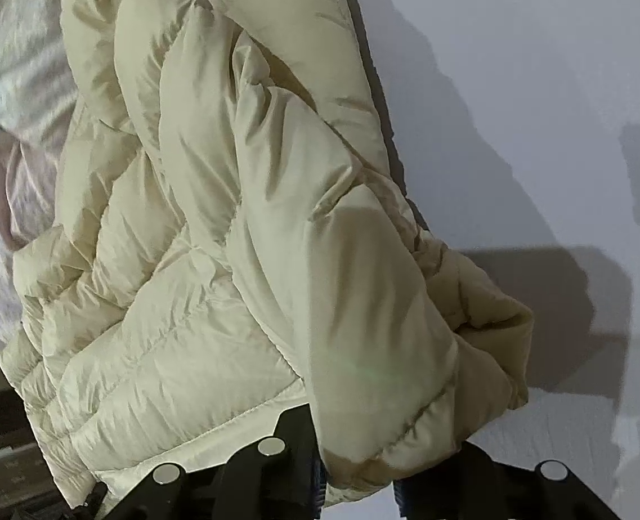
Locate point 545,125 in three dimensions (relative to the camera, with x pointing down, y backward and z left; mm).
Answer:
(-46, -89, -70)

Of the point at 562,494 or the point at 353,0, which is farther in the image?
the point at 353,0

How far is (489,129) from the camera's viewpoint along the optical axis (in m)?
0.10

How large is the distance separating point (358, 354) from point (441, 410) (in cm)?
2.0

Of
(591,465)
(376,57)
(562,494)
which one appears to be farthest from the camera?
(376,57)

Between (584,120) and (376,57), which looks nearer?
(584,120)

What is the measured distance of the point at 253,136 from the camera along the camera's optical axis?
0.296 ft

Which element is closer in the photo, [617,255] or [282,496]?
[282,496]

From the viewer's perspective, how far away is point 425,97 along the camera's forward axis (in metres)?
0.11

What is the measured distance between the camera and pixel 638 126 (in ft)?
0.24

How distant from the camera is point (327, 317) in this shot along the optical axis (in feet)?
0.21

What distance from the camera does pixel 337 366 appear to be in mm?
64

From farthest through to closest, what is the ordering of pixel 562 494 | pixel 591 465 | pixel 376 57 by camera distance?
pixel 376 57 > pixel 591 465 > pixel 562 494

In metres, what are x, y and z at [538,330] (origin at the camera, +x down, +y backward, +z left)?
(0.021, -0.095, -0.070)

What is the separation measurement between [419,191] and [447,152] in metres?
0.02

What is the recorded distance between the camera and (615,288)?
80mm

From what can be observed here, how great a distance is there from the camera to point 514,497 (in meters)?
0.05

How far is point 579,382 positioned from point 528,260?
45mm

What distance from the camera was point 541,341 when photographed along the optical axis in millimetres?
94

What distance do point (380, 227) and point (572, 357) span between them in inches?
3.15

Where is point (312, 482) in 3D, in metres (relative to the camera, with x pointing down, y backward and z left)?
(0.044, -0.060, 0.003)

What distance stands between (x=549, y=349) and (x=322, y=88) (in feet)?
0.39

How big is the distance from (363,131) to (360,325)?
74 mm
